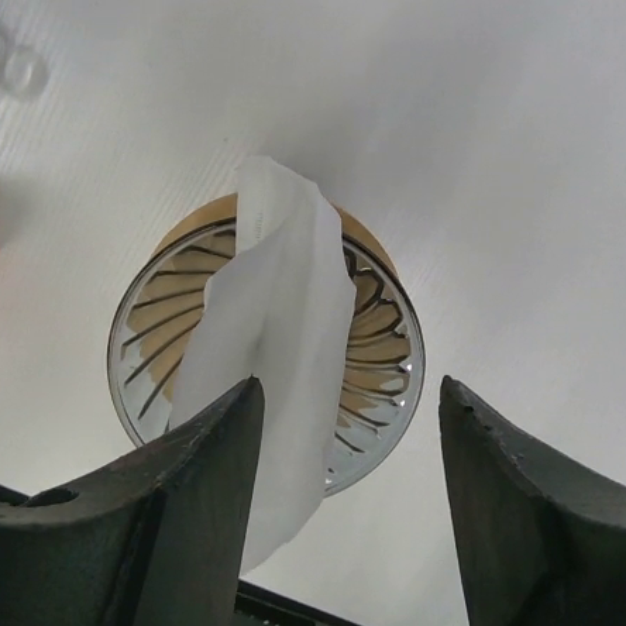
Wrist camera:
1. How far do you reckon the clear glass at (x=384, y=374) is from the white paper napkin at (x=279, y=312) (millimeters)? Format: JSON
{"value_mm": 65}
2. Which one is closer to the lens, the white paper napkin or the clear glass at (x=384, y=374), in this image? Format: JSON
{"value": "white paper napkin"}
